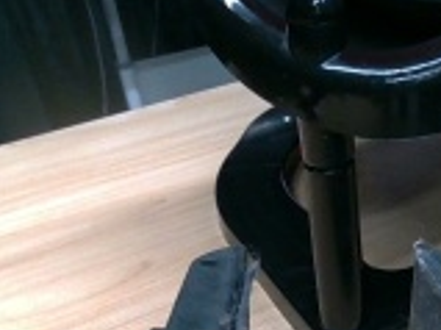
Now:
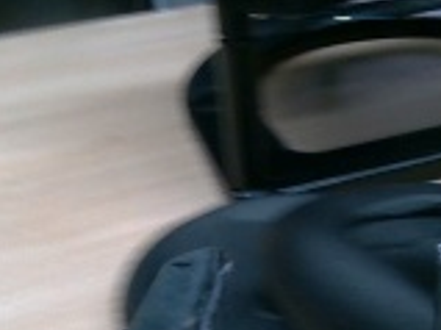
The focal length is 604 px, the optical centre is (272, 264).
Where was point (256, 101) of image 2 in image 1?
[352, 230]
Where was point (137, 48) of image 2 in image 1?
[144, 147]
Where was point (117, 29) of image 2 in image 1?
[116, 126]
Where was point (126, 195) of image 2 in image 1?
out of view
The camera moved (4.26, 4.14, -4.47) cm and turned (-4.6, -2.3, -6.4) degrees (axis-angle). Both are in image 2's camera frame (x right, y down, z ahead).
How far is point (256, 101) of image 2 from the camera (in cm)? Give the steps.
In image 1: (352, 230)
Lens distortion: small
With the camera's turn undone = (352, 230) rotated by (4.6, 2.3, 6.4) degrees = (384, 191)
Disparity in x = 384 - 256 = 128 px
Pixels from centre = 384 - 272 = 112 px
Depth = (focal length * move right - pixels from centre * move ahead) / disparity = (604 * 4.26 - 112 * (-4.47)) / 128 = (2573.04 - (-500.64)) / 128 = 3073.68 / 128 = 24.0 cm
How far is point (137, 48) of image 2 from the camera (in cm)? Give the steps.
In image 1: (144, 147)
Lens distortion: small
With the camera's turn undone = (144, 147) rotated by (4.6, 2.3, 6.4) degrees = (184, 84)
Disparity in x = 184 - 137 = 47 px
Pixels from centre = 184 - 272 = -88 px
Depth = (focal length * move right - pixels from centre * move ahead) / disparity = (604 * 4.26 - (-88) * (-4.47)) / 47 = (2573.04 - 393.36) / 47 = 2179.68 / 47 = 46.4 cm
